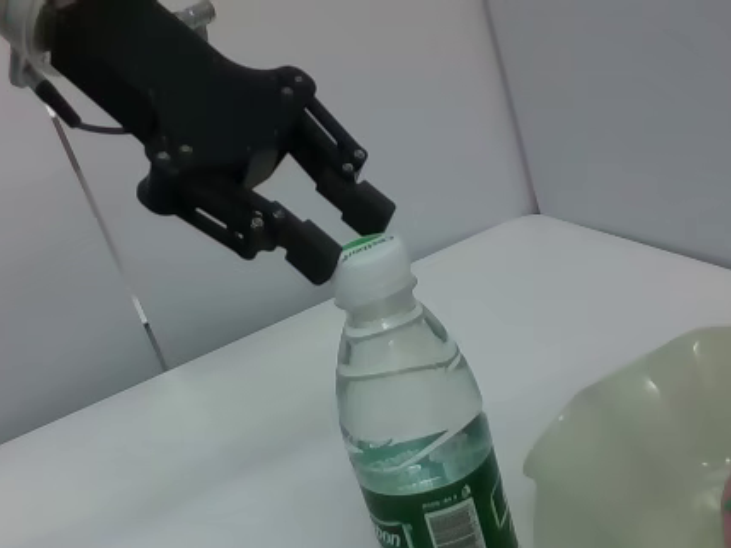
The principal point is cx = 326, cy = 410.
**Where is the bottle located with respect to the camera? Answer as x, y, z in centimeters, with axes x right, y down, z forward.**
3.5, 0.7, 40.5

